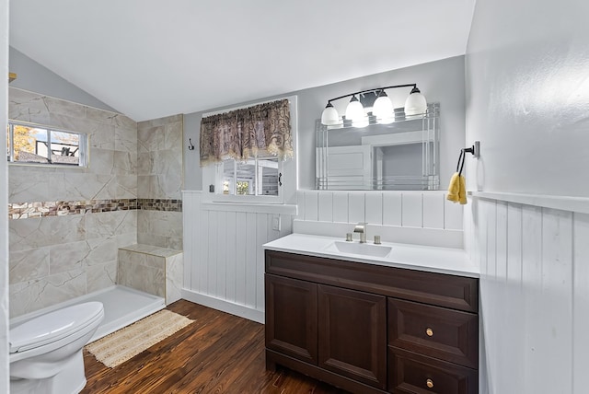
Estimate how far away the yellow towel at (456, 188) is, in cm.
132.1
